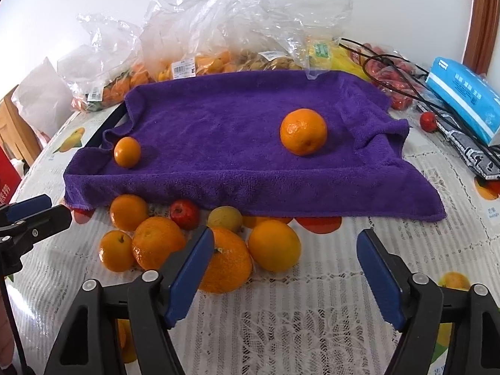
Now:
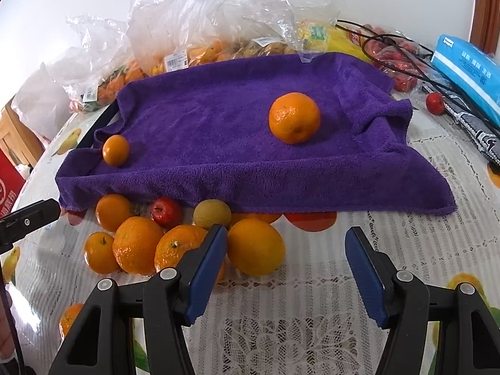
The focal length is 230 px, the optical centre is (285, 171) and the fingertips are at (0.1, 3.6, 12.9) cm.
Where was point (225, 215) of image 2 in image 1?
[236, 218]
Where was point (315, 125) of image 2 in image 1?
[323, 139]
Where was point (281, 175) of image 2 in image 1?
[297, 183]
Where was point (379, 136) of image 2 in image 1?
[380, 151]
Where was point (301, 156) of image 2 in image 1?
[311, 166]
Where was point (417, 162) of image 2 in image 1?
[413, 175]
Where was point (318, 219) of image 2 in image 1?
[325, 222]
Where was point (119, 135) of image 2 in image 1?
[130, 138]
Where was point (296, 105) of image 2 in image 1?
[307, 120]
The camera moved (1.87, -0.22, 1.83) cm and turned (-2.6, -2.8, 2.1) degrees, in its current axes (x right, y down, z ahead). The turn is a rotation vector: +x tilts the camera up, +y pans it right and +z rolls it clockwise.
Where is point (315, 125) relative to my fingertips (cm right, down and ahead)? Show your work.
Same point in image 1: (323, 139)
Lens distortion: small
Without the rotation = (323, 139) rotated by (2.6, 2.8, -2.1) degrees = (334, 126)
Disparity in x = 334 - 315 = 19 px
Pixels from centre = 334 - 285 = 49 px
Depth = (focal length * move right - pixels from centre * move ahead) / disparity = (230 * 1.87 - 49 * 1.83) / 19 = (430.1 - 89.67) / 19 = 340.43 / 19 = 17.9 cm
Right of the camera = (x - centre x) * depth / focal length = (315 - 285) * 17.9 / 230 = 2.3 cm
Down from the camera = (y - centre y) * depth / focal length = (125 - 171) * 17.9 / 230 = -3.6 cm
Offset = (right, down, depth) - fingertips = (2.3, -3.6, 17.9) - (0.1, 3.6, 12.9) = (2.2, -7.2, 5.0) cm
Between the fingers? no
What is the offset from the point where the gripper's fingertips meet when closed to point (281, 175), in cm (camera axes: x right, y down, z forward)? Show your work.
Same point in image 1: (297, 183)
Lens distortion: small
Without the rotation = (297, 183) rotated by (2.6, 2.8, -2.1) degrees = (309, 172)
Disparity in x = 309 - 281 = 28 px
Pixels from centre = 309 - 285 = 24 px
Depth = (focal length * move right - pixels from centre * move ahead) / disparity = (230 * 1.87 - 24 * 1.83) / 28 = (430.1 - 43.92) / 28 = 386.18 / 28 = 13.8 cm
Right of the camera = (x - centre x) * depth / focal length = (281 - 285) * 13.8 / 230 = -0.2 cm
Down from the camera = (y - centre y) * depth / focal length = (175 - 171) * 13.8 / 230 = 0.2 cm
Offset = (right, down, depth) - fingertips = (-0.2, 0.2, 13.8) - (0.1, 3.6, 12.9) = (-0.3, -3.4, 0.9) cm
Between the fingers? no
